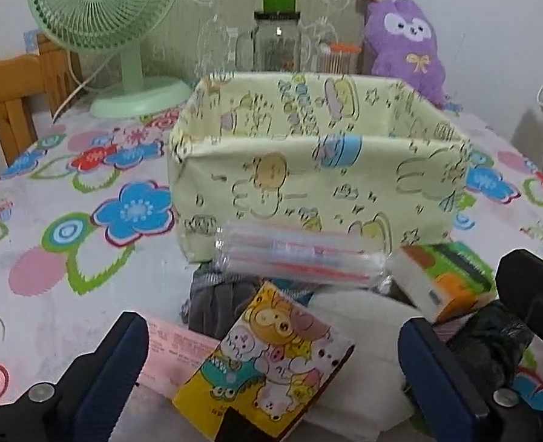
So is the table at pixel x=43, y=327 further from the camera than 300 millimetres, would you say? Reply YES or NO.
NO
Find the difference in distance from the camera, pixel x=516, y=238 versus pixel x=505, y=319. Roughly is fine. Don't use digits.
one hundred five millimetres
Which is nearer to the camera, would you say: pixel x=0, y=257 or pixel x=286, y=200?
pixel x=286, y=200
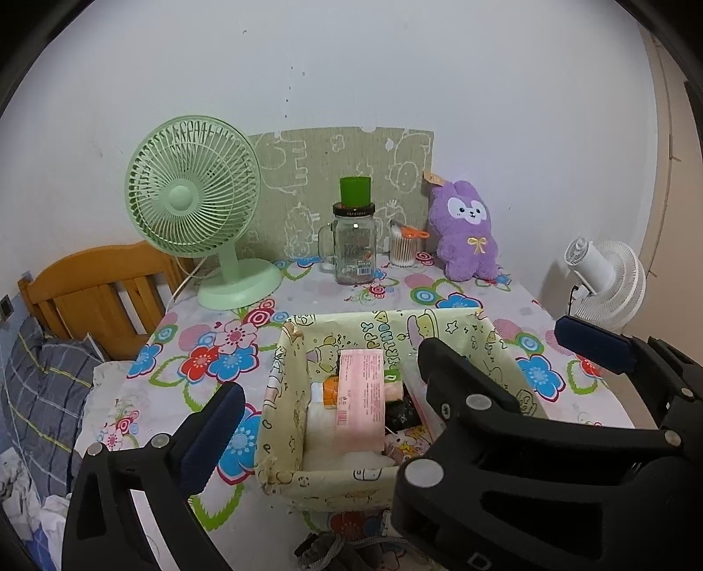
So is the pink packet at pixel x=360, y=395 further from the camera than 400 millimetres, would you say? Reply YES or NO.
NO
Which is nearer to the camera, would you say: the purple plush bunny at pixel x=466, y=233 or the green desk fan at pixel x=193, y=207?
the green desk fan
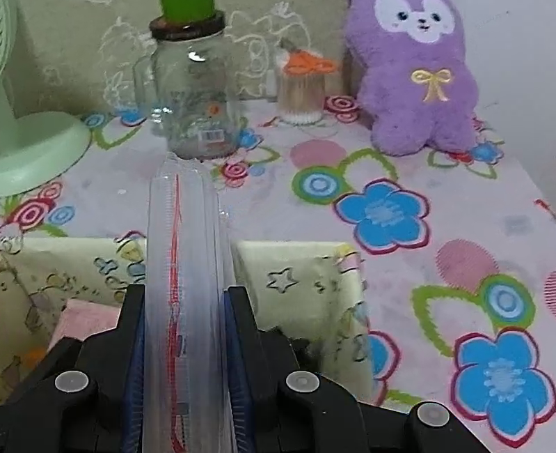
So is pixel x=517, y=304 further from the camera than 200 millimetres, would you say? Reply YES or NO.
YES
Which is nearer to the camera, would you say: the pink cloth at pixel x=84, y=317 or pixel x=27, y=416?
pixel x=27, y=416
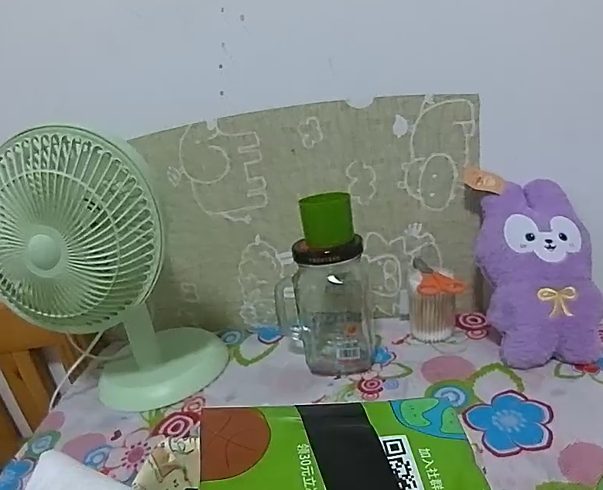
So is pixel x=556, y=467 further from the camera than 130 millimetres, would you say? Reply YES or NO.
YES
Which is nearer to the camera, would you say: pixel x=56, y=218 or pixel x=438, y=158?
pixel x=56, y=218
